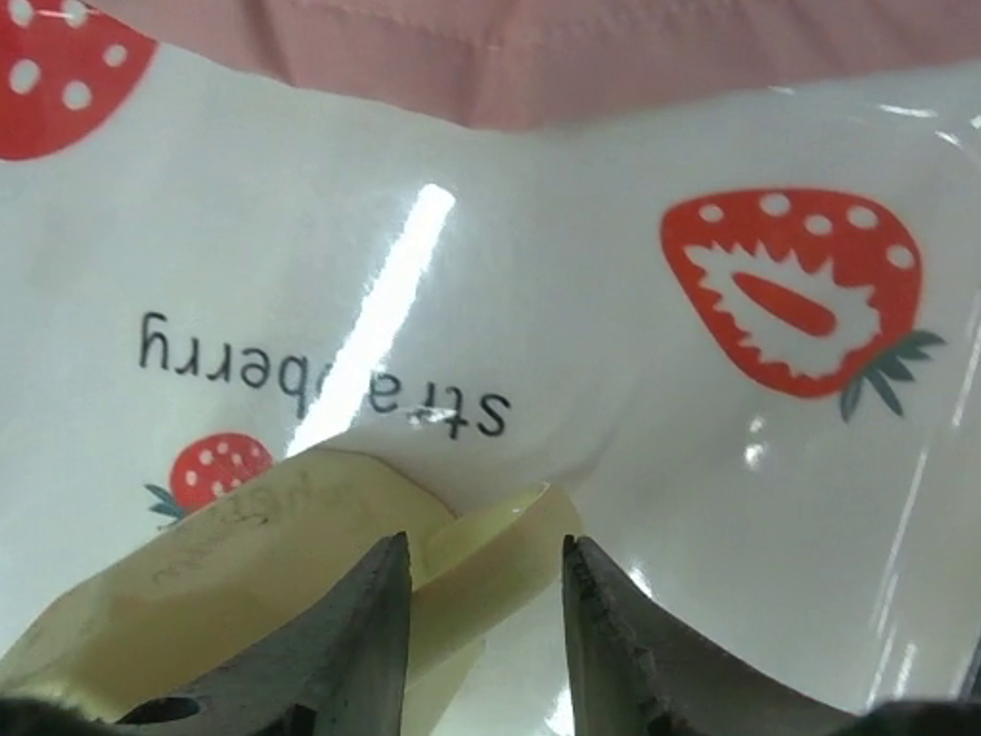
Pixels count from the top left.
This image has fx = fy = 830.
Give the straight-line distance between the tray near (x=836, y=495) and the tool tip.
3.8 inches.
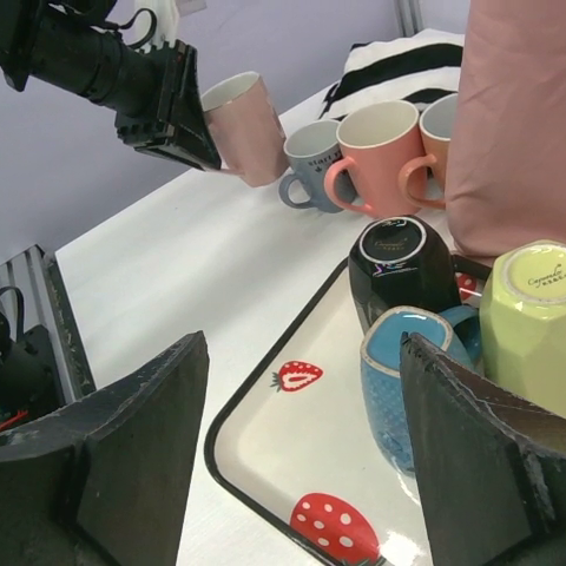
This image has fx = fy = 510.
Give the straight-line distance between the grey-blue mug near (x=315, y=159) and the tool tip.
15.7 inches.
